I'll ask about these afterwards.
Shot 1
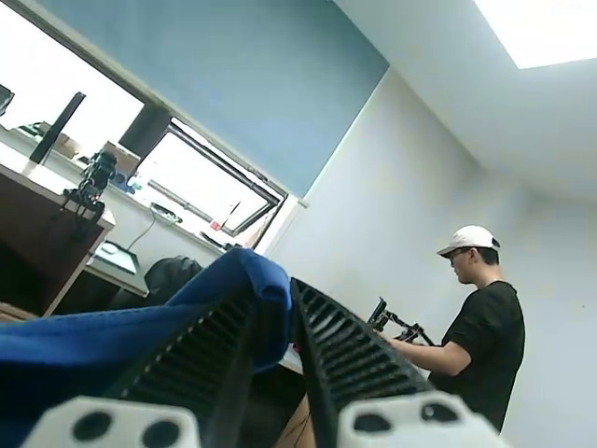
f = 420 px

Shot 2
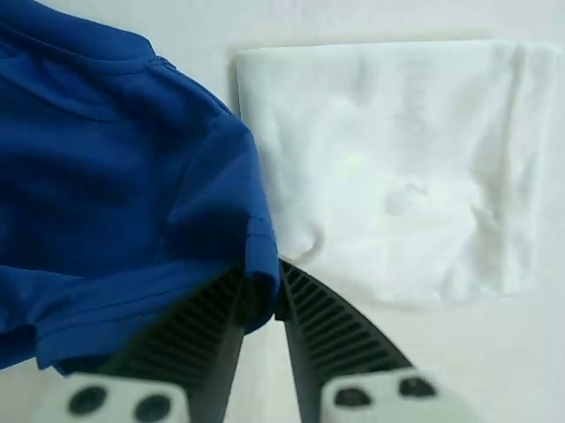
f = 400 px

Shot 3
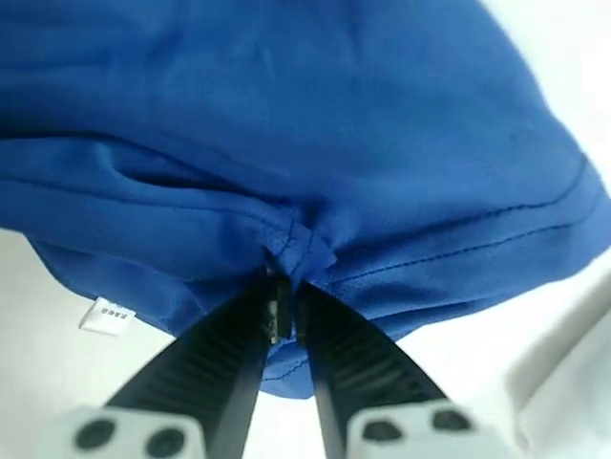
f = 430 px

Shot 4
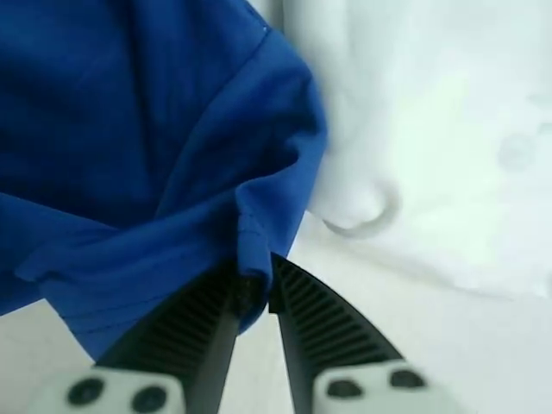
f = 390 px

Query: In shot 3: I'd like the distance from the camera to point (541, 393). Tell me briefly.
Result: About 0.5 feet.
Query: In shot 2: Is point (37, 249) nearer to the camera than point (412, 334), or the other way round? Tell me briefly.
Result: That's point (37, 249).
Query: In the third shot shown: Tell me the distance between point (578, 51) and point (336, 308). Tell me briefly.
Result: I'd say 0.3 feet.
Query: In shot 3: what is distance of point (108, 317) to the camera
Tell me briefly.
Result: 0.5 feet from the camera.
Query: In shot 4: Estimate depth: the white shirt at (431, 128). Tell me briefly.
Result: That's 0.4 feet.
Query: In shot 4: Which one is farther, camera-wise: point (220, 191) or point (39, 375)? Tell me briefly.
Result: My answer is point (39, 375).
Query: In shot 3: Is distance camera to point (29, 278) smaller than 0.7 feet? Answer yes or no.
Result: yes
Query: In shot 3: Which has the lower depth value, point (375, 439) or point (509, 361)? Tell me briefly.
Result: Going with point (375, 439).
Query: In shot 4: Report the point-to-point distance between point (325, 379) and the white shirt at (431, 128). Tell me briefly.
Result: approx 0.3 feet
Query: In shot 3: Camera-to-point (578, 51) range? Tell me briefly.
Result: About 0.4 feet from the camera.
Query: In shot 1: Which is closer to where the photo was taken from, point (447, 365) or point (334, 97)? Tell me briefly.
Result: I'd say point (447, 365).
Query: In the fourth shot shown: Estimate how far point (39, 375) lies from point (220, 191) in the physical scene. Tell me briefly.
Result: It's about 0.4 feet.
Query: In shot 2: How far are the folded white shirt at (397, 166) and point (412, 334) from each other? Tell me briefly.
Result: Straight line: 0.3 feet.
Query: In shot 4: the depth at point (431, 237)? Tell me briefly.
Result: 0.4 feet, roughly.
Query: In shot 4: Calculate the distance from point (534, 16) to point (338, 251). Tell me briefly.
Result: Straight line: 0.3 feet.
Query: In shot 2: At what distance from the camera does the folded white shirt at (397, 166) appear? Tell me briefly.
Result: Looks like 0.7 feet.
